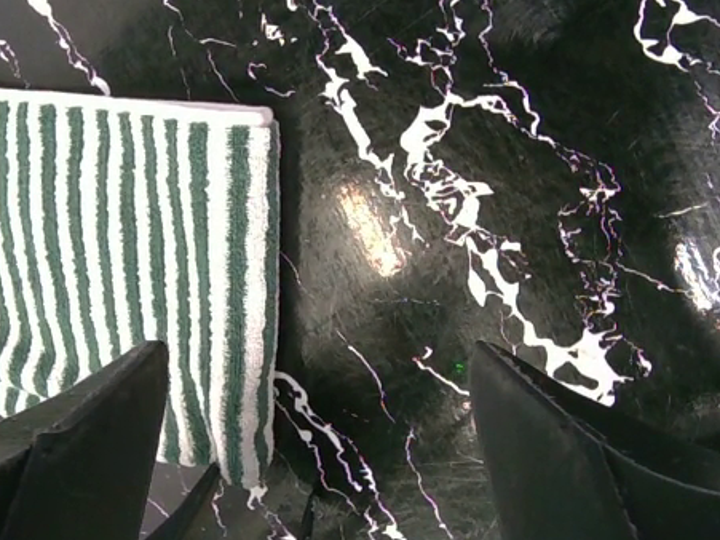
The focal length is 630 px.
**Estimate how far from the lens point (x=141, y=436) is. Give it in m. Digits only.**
0.125

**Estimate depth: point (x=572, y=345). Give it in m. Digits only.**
0.261

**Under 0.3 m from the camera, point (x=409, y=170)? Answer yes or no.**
yes

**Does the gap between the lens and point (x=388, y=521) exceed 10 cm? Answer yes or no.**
yes

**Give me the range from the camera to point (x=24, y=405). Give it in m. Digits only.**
0.355

